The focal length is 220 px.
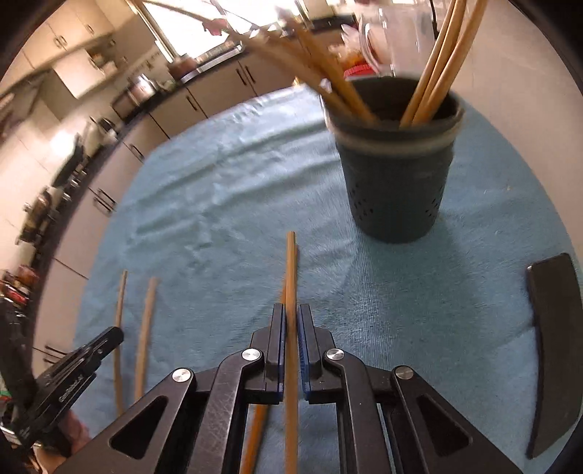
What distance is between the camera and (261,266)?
183 millimetres

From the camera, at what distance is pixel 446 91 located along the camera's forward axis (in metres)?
0.075

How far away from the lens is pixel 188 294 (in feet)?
0.640

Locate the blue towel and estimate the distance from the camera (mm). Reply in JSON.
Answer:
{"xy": [218, 203], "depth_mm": 245}

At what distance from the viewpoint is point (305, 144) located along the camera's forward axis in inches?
9.70

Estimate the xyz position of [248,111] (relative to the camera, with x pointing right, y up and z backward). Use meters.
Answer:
(-0.076, 0.275, -0.370)

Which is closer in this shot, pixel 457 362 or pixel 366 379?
pixel 366 379

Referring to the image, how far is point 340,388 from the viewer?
6.5cm

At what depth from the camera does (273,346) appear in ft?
0.279

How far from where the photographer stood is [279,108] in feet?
1.085

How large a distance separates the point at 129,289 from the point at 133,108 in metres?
1.564

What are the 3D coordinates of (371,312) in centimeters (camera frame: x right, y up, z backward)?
(5.5, -4.0, -13.6)

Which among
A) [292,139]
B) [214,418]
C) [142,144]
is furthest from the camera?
[142,144]

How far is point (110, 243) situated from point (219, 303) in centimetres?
31.2

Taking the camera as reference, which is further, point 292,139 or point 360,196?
point 292,139

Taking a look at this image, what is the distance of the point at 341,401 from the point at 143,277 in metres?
0.259

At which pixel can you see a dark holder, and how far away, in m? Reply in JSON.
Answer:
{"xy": [395, 182], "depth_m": 0.103}

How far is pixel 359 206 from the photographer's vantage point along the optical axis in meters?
0.146

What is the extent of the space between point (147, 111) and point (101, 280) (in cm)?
147.3
